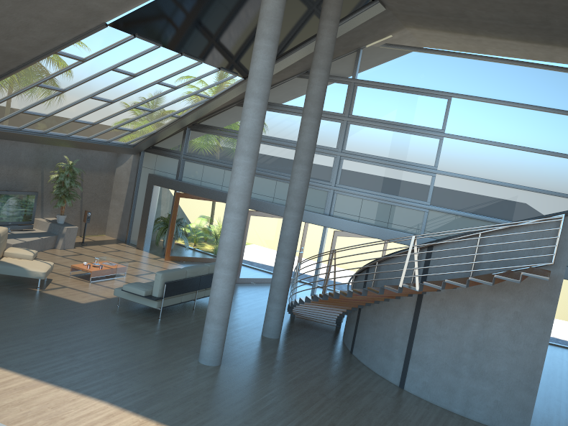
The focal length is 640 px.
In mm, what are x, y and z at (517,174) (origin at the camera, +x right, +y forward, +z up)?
(5455, 14665, 892)

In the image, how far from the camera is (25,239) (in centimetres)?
1603

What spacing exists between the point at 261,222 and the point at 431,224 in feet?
15.0

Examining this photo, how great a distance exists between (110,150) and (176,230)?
9.80ft

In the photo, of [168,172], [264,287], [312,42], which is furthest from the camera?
[168,172]

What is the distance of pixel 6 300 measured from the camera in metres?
12.0

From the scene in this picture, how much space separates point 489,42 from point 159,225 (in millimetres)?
11198

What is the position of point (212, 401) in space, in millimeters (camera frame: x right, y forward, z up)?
(-1011, 9078, -2669)

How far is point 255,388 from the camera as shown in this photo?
983cm

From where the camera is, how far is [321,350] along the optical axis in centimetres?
1237

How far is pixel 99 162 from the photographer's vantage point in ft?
64.4

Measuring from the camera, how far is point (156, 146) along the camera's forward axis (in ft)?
63.4

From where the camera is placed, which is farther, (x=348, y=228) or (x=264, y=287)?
(x=264, y=287)

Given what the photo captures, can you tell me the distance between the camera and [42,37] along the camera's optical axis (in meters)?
11.2

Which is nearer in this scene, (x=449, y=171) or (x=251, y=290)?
(x=449, y=171)

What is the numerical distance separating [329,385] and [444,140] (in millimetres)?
7238

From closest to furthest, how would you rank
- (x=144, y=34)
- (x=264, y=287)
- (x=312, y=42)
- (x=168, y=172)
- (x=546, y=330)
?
(x=546, y=330) → (x=144, y=34) → (x=312, y=42) → (x=264, y=287) → (x=168, y=172)

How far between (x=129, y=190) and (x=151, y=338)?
9.46 metres

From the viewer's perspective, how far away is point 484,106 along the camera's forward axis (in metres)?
14.8

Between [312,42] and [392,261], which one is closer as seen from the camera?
[392,261]

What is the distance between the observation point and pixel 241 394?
31.2 ft

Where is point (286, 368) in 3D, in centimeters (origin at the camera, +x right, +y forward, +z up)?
(5, 1096, -268)

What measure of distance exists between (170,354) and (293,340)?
291 cm
